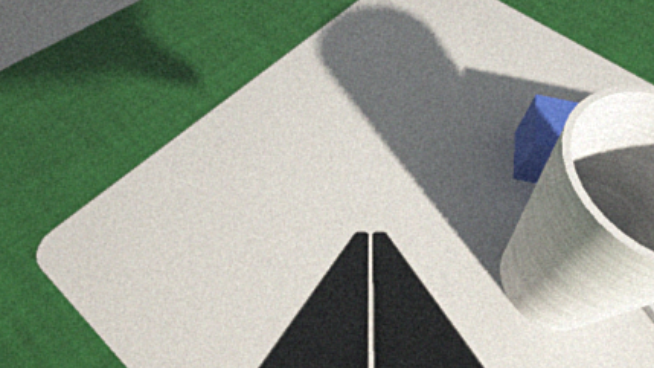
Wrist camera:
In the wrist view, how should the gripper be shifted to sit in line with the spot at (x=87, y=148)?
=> Left 0.161m; up 0.002m.
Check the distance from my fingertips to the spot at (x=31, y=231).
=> 0.204m.
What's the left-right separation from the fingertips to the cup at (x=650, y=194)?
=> Right 0.122m.
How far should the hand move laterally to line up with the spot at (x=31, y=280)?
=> Left 0.163m.
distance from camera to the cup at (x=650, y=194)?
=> 0.217m.
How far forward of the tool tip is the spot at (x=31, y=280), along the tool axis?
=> 0.086m.
